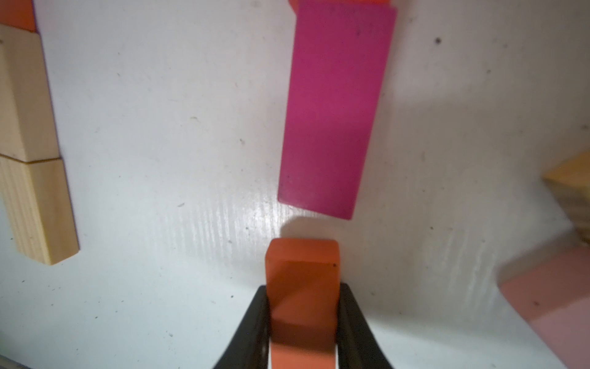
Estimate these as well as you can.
Q1. I need the actual distance from point (484, 169) to point (328, 222), not the on-screen one. (in m)
A1. 0.060

Q2. camera to point (131, 29) distance pls
(in m)
A2. 0.090

Q3. Is it point (462, 80) or point (60, 18) that's farther from the camera?
A3. point (60, 18)

Q4. Could you tell me how far apart point (131, 29) and point (245, 169) really are in m?
A4. 0.075

Q5. distance from camera to point (484, 169) in m?
A5. 0.074

Q6. I want to know how far point (245, 169) is from the camera. (in m)
A6. 0.095

Q7. camera to point (218, 111) distance pls
(in m)
A7. 0.090

